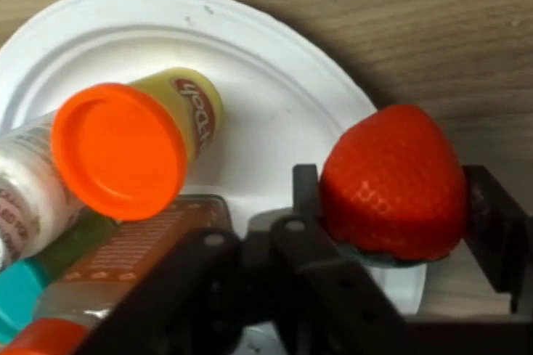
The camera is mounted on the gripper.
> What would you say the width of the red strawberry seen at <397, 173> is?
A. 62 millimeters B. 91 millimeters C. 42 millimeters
C
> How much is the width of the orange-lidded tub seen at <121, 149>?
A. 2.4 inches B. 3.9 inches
A
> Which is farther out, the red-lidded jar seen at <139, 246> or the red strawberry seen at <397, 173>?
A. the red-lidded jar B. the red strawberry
A
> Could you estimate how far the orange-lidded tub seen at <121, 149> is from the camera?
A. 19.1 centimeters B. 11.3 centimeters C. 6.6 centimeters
A
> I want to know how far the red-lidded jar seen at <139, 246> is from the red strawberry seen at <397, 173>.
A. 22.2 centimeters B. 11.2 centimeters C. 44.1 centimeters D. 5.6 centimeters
B
